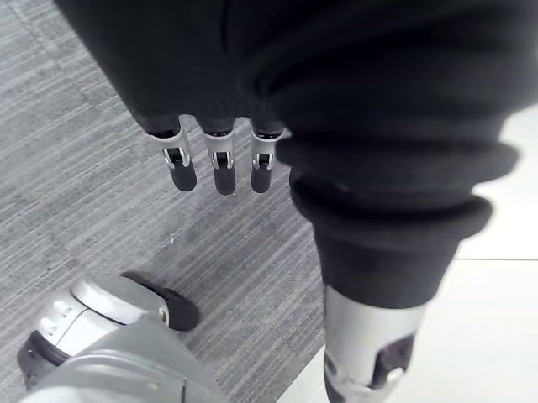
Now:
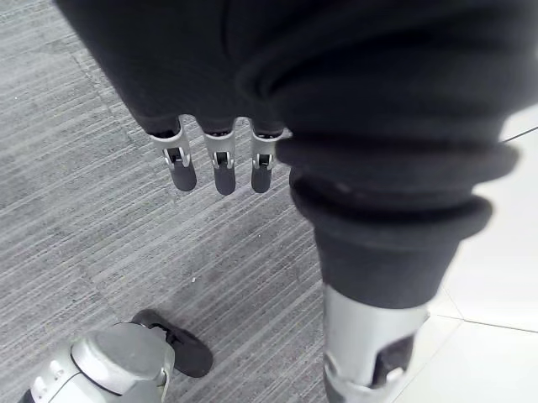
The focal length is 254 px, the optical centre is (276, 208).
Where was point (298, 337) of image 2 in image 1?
[279, 286]
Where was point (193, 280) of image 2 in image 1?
[172, 240]
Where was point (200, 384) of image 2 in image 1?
[189, 337]
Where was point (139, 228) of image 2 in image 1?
[108, 192]
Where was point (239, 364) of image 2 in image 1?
[224, 316]
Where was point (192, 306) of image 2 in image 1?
[174, 266]
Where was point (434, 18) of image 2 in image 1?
on the gripper
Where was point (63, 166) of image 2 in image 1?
[15, 130]
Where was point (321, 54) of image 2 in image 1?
on the gripper
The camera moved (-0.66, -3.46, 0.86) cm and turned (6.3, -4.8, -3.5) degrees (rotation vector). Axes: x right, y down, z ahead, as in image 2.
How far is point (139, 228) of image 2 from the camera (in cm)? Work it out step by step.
Match in image 1: (108, 192)
Lens distortion: small
Corrected for the turn = (108, 192) rotated by (-6.3, 4.8, 3.5) degrees = (138, 211)
Parallax in y = 211 - 228 = -17 px
Pixels from centre = 211 - 208 = 3 px
Depth = (focal length × move down - pixels from centre × move ahead) / parallax = (254 × (-3.46) - 3 × 0.86) / (-17) = (-878.84 - 2.58) / (-17) = -881.42 / (-17) = 51.8 cm
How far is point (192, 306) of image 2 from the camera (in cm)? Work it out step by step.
Match in image 1: (174, 266)
Lens distortion: small
Corrected for the turn = (174, 266) rotated by (-6.3, 4.8, 3.5) degrees = (191, 288)
Parallax in y = 288 - 306 = -18 px
Pixels from centre = 288 - 208 = 80 px
Depth = (focal length × move down - pixels from centre × move ahead) / parallax = (254 × (-3.46) - 80 × 0.86) / (-18) = (-878.84 - 68.8) / (-18) = -947.64 / (-18) = 52.6 cm
